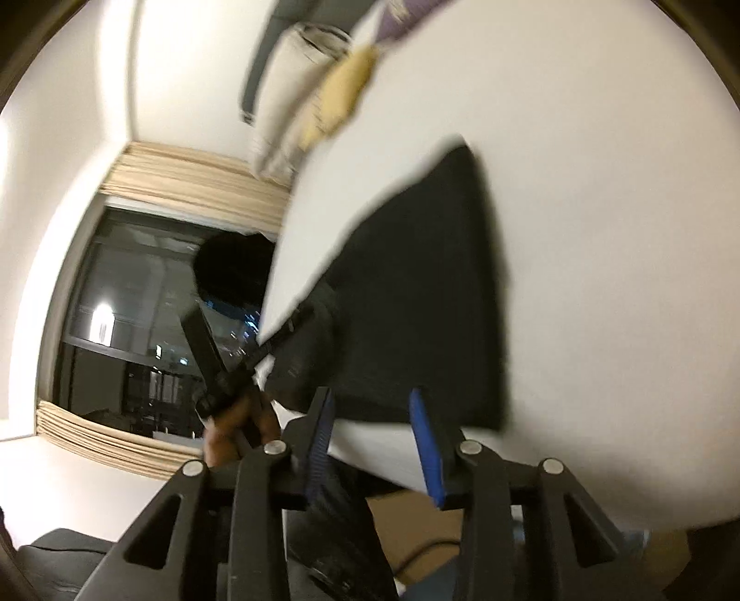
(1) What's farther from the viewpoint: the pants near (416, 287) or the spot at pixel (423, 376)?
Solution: pants near (416, 287)
